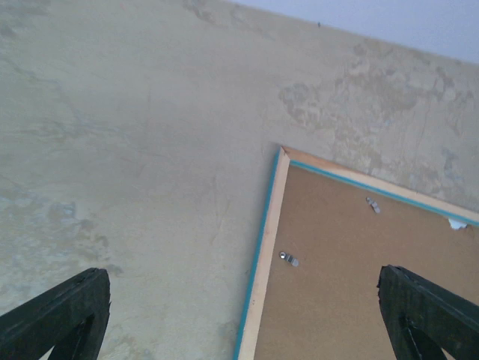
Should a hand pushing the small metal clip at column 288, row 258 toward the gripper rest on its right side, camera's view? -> yes
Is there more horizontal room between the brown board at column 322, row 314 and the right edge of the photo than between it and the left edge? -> no
